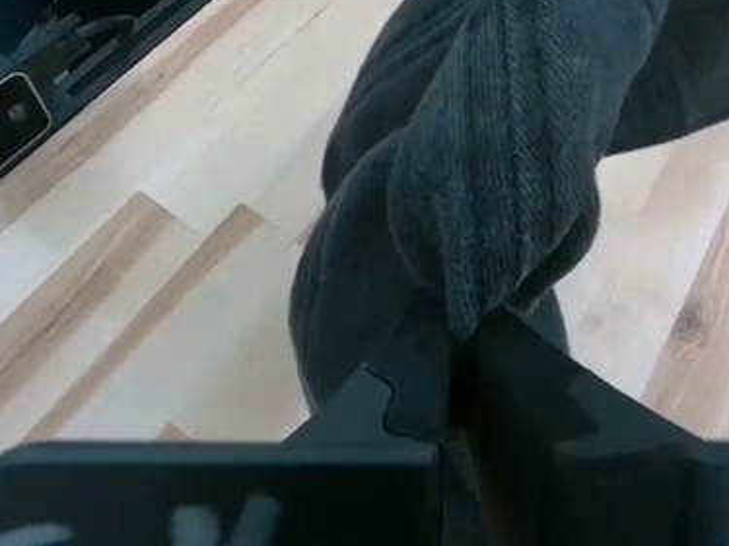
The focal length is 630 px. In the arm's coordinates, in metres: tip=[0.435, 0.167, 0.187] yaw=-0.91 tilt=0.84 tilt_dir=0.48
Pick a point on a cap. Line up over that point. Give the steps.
Cap: at (516, 140)
Spot straight below the gripper: (451, 308)
Error right in the image ≈ 0.005 m
Error up in the image ≈ 0.019 m
Image right, in the arm's axes = (cos(yaw), sin(yaw)) = (cos(-0.91), sin(-0.91)) = (0.614, -0.790)
Image up, in the arm's axes = (-sin(yaw), cos(yaw)) = (0.790, 0.614)
Move = error right × image right + error up × image up = 0.005 × (0.614, -0.790) + 0.019 × (0.790, 0.614) = (0.018, 0.008) m
Target = tip + move = (0.435, 0.167) + (0.018, 0.008) = (0.453, 0.175) m
Length of the move = √(0.018² + 0.008²) = 0.01970 m
Lined up before moving (within 0.02 m)? 0.01970 < 0.02, so yes
